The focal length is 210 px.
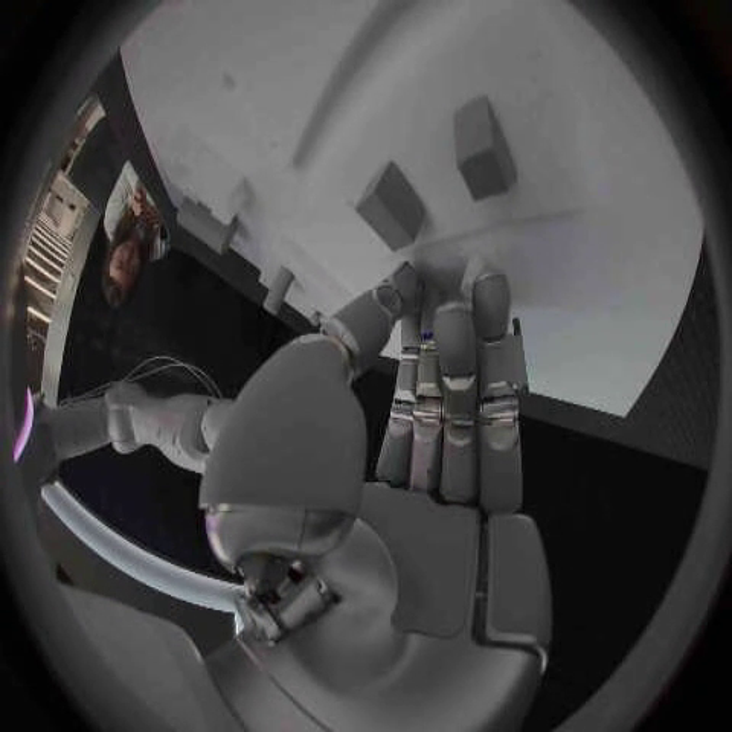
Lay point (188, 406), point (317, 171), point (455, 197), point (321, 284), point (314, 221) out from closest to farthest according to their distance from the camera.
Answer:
point (455, 197) → point (317, 171) → point (314, 221) → point (321, 284) → point (188, 406)

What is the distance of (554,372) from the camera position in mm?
125

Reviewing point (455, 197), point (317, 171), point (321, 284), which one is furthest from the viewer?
point (321, 284)

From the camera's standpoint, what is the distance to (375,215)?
0.06 metres

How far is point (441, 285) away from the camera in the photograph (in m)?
0.12

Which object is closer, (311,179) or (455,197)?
(455,197)

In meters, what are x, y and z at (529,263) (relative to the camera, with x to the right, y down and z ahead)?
(0.067, -0.035, 0.068)

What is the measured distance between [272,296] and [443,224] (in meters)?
0.16

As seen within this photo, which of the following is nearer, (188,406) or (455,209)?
(455,209)

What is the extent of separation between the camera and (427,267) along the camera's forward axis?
0.355 feet

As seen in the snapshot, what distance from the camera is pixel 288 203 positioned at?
11.6 centimetres

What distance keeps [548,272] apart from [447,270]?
51 mm

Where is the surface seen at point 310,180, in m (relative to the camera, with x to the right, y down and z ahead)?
(-0.032, -0.078, 0.091)

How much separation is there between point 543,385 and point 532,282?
0.395 ft

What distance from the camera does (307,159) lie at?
3.14 inches

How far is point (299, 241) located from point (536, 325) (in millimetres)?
177

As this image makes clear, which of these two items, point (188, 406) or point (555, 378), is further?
point (188, 406)

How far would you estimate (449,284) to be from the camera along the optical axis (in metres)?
0.11

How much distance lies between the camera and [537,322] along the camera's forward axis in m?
0.10

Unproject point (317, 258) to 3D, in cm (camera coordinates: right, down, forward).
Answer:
(-4.4, -7.3, 16.5)

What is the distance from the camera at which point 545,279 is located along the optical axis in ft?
0.23

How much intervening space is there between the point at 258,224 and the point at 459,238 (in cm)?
17.3

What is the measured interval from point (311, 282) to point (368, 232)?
9.9cm
